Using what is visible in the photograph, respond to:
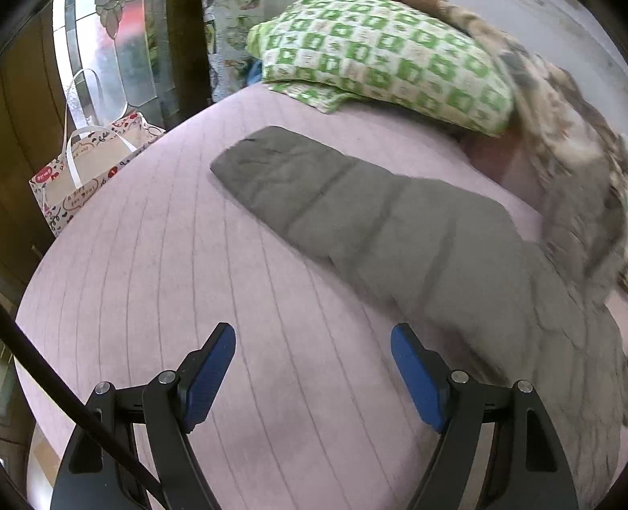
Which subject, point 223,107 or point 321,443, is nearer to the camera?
point 321,443

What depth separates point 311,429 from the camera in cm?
14.3

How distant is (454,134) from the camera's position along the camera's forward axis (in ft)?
1.45

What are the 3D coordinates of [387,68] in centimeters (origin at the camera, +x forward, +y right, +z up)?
(31.7, 12.3, 31.5)

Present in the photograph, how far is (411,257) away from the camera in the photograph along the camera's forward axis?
0.636 ft

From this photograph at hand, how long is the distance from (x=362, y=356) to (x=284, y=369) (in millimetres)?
61

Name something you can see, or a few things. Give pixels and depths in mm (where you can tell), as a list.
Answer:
- pink bed [153,294]: 189 mm
- patterned gift bag [82,173]
- green-checked pillow [387,60]: 305 mm

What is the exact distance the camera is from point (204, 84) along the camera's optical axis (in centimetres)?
64.3

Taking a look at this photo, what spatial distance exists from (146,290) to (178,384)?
168mm

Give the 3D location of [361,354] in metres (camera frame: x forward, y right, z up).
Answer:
(0.181, 0.037, -0.078)

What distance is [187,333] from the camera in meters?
0.17

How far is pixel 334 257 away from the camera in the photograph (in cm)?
20.6

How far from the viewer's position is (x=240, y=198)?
10.07 inches

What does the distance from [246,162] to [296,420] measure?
0.27 m

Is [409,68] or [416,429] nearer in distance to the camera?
[416,429]

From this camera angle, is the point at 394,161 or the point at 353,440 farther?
the point at 394,161

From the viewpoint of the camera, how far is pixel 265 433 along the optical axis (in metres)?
0.14
